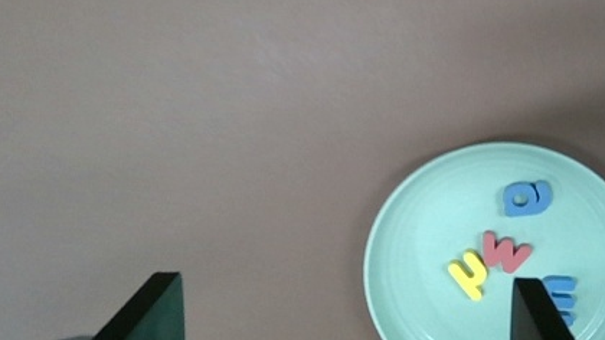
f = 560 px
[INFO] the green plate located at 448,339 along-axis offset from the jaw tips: 10 in
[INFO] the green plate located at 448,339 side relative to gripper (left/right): right
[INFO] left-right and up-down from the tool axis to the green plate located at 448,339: 2 in to the right, 6 in down
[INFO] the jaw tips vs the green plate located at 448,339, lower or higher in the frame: higher
